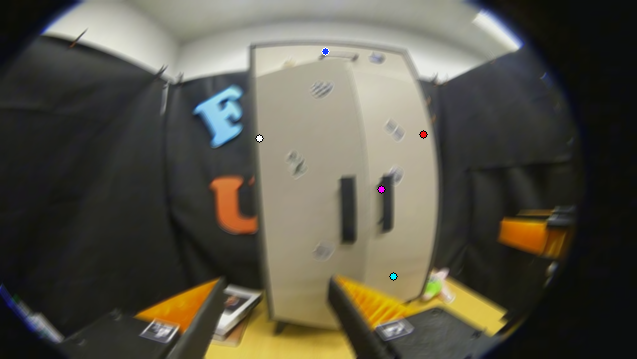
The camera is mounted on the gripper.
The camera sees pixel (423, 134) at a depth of 48 centimeters.
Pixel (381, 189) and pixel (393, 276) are 28 centimeters apart.
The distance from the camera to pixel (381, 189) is 43 centimeters.
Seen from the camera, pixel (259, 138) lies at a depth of 44 centimeters.
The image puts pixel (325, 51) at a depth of 49 centimeters.
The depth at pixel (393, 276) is 48 centimeters.
